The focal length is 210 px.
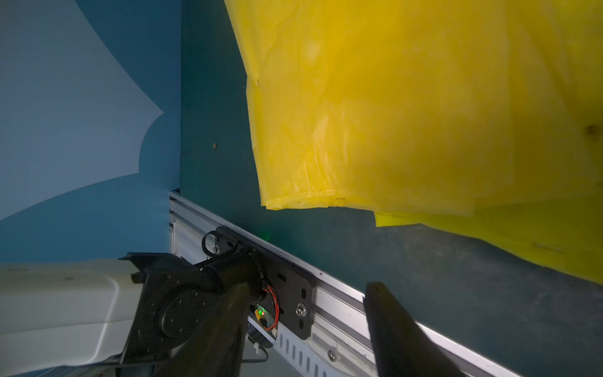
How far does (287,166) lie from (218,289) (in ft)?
0.472

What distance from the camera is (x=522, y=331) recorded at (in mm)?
139

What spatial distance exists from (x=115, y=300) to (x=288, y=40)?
0.812 feet

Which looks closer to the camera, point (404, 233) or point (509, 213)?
point (509, 213)

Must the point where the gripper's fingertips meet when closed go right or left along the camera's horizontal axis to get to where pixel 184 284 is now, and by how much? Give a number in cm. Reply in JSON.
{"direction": "left", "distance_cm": 11.4}

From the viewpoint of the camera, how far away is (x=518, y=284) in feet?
0.456

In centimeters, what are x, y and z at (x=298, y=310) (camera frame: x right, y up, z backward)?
(-0.2, -13.6, -24.3)

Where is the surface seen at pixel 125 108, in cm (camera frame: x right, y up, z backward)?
(-32.2, 13.0, -39.0)

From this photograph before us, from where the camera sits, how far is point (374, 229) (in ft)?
0.646

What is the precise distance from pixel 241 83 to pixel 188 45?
20.0 centimetres

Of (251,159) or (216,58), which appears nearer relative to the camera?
(251,159)

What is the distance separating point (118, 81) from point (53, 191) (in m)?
0.201

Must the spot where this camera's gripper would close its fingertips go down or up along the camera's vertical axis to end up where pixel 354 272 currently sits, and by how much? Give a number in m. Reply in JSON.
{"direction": "down", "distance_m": 0.031}

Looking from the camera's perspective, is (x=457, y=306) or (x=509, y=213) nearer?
(x=509, y=213)

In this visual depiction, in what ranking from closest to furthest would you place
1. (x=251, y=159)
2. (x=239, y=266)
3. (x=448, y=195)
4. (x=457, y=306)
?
(x=448, y=195) < (x=457, y=306) < (x=239, y=266) < (x=251, y=159)

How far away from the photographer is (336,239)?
0.221 meters

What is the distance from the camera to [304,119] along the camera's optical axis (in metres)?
0.195

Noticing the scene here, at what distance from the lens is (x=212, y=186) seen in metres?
0.374

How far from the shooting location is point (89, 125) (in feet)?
1.186

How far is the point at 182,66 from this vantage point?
0.433 metres

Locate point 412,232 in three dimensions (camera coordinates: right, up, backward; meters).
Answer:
(0.095, -0.038, -0.177)

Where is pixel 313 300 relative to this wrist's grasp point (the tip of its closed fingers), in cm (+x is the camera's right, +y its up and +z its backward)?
(1.1, -7.0, -14.2)

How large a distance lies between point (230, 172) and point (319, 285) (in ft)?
0.680

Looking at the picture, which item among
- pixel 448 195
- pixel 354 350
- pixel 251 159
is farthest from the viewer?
pixel 251 159

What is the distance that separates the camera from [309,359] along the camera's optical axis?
251 millimetres

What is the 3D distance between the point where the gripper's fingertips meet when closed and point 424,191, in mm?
99

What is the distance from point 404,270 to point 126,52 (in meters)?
0.531
